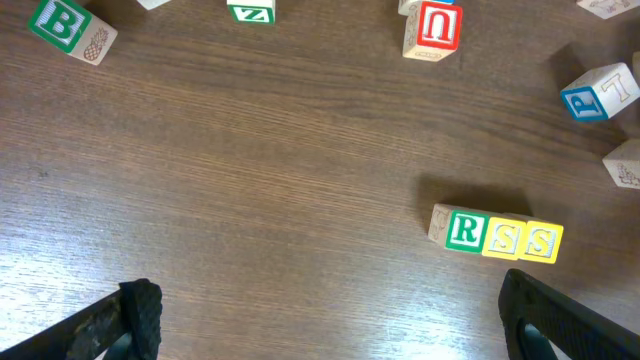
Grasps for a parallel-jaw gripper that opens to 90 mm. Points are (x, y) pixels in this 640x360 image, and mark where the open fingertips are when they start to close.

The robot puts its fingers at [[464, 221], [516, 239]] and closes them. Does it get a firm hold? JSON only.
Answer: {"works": false, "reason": "too_narrow"}

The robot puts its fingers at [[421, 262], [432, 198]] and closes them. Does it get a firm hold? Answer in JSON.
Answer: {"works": false, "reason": "off_balance"}

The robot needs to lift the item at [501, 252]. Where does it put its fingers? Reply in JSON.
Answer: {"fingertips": [[480, 261], [492, 198]]}

